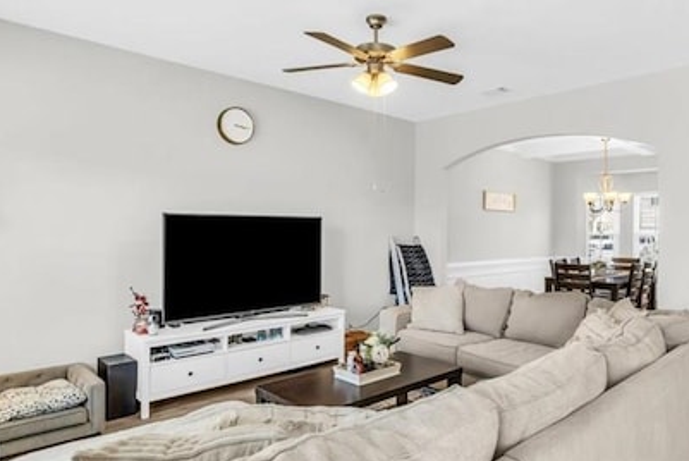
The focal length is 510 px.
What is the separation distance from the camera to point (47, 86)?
3842 mm

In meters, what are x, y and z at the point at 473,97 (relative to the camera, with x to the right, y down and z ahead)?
(1.30, -1.32, 5.01)

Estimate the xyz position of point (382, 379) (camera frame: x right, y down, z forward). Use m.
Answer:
(0.25, 0.94, 3.24)

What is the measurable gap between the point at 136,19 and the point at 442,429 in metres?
3.36

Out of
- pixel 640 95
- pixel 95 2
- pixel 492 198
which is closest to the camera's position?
pixel 95 2

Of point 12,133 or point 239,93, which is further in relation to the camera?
point 239,93

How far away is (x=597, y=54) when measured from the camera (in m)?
3.72

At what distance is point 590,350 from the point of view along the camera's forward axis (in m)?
1.97

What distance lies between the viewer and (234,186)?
15.7ft

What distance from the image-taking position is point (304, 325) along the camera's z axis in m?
4.88

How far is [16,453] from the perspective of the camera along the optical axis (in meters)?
3.18

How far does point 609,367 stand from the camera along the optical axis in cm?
197

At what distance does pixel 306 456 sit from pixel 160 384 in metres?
3.24

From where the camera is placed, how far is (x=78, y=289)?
157 inches

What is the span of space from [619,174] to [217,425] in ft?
28.8

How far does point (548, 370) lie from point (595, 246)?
813cm

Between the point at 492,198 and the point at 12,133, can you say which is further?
the point at 492,198

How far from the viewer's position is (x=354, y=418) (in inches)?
61.8

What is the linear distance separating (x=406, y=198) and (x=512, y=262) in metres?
2.88

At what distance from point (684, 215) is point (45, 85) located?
490cm

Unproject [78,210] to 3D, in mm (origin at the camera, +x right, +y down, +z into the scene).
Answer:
(-1923, -144, 3978)

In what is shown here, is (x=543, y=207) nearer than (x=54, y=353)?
No

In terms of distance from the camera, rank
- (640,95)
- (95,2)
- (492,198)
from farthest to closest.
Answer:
1. (492,198)
2. (640,95)
3. (95,2)
